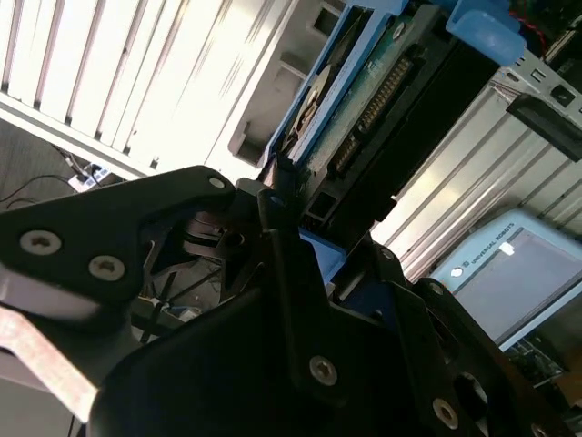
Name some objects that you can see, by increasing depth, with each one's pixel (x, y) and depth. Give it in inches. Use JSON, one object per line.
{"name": "perforated metal bracket", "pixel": [529, 75], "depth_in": 10.4}
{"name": "blue tablet", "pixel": [514, 272], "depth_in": 21.4}
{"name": "white power strip", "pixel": [94, 178], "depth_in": 53.9}

